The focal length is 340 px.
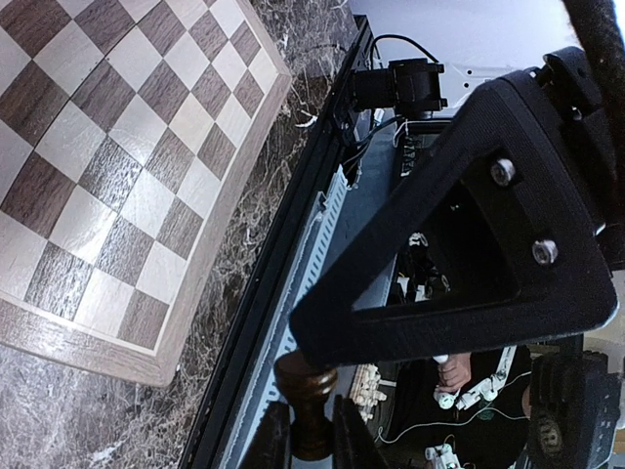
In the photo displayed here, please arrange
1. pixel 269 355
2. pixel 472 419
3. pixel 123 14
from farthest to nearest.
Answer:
pixel 472 419, pixel 269 355, pixel 123 14

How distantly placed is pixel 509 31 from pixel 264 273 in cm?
63.0

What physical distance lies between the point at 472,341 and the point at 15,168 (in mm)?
176

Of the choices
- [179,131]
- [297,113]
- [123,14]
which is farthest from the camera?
[297,113]

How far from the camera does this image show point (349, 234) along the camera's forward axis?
51.2 centimetres

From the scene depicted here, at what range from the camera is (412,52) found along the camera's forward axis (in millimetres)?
607

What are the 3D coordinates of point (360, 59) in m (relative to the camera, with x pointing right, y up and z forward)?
(0.097, 0.301, 0.515)

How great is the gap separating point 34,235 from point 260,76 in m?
0.210

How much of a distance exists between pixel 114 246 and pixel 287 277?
227 millimetres

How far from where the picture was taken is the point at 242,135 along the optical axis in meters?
0.247

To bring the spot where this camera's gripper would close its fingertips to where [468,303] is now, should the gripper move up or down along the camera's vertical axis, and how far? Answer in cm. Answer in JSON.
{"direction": "up", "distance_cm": 3.8}

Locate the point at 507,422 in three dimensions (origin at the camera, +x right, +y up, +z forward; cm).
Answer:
(65.7, -60.4, 83.0)

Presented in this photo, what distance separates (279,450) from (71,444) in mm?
182

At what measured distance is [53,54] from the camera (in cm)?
11.0

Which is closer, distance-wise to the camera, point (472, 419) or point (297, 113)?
point (297, 113)

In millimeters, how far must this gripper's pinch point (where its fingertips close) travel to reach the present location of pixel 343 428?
22

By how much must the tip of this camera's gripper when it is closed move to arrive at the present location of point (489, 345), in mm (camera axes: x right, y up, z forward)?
(40, 29, -26)

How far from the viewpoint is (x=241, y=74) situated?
9.28 inches

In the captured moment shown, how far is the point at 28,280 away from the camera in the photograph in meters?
0.115

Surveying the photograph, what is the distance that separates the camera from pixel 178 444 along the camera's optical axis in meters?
0.228

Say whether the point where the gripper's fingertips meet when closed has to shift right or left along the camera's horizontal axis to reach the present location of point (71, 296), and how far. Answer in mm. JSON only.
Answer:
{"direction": "left", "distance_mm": 117}

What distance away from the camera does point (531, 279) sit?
6.6 cm

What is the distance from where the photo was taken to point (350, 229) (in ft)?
1.695

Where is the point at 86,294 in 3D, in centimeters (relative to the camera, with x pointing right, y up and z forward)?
(-11.0, -3.0, 14.3)

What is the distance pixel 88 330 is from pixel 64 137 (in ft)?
0.319

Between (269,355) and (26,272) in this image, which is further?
(269,355)

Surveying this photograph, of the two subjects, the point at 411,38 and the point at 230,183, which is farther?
the point at 411,38
